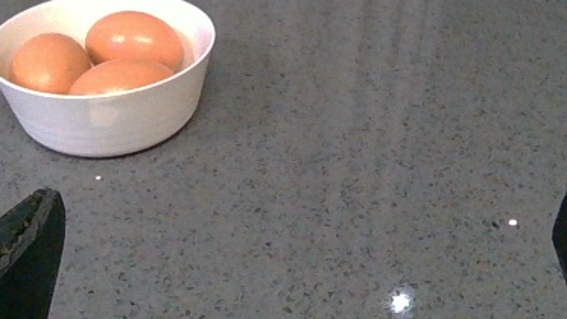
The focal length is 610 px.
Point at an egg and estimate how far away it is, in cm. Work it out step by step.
Position in the image: (122, 35)
Edges: (87, 34), (181, 43)
Apparent size = sqrt((181 - 87)**2 + (43 - 34)**2) = 94 px
Real size ~ 5.5 cm
Depth = focal length * real size / apparent size = 610 * 5.5 / 94 = 35.7 cm
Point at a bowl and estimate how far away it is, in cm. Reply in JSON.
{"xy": [91, 126], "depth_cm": 28.8}
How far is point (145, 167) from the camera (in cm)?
30.7
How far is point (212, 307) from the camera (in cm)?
23.4
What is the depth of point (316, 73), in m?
0.389
